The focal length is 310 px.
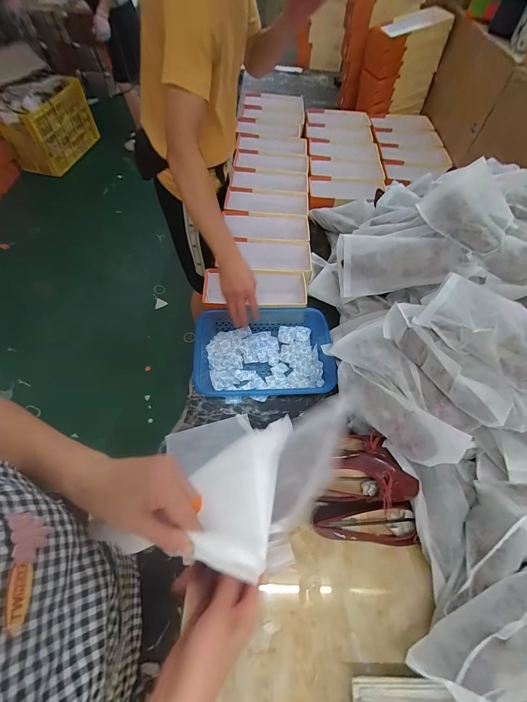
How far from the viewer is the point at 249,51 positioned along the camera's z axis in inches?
32.36

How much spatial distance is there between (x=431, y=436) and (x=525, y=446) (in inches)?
5.55

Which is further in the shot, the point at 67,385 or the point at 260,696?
the point at 67,385

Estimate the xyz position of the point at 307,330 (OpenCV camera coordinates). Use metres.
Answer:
(0.122, -0.056, 0.855)

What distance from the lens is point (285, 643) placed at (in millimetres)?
522

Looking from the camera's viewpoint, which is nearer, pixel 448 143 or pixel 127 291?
pixel 448 143

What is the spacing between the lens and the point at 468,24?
3.581ft

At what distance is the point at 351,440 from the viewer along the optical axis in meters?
0.64

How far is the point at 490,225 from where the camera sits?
0.59 m

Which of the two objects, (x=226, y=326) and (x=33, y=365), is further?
(x=33, y=365)

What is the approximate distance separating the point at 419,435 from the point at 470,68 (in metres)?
1.40

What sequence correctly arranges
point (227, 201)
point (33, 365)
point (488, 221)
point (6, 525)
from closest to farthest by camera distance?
1. point (6, 525)
2. point (488, 221)
3. point (227, 201)
4. point (33, 365)

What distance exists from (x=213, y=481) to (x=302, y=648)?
0.42 meters

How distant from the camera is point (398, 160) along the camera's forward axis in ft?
3.93

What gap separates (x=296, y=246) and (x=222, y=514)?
809mm

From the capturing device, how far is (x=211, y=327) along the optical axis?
83.2 cm

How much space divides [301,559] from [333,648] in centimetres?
13.4

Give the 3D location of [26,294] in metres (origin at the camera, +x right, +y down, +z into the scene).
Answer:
(-1.678, -0.402, 2.170)

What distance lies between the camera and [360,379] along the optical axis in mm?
662

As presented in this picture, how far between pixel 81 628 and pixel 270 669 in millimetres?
419

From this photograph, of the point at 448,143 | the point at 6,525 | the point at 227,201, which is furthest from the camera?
the point at 448,143

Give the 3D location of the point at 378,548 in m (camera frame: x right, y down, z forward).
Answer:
(0.222, 0.384, 0.594)

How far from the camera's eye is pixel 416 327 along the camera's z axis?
0.60 m
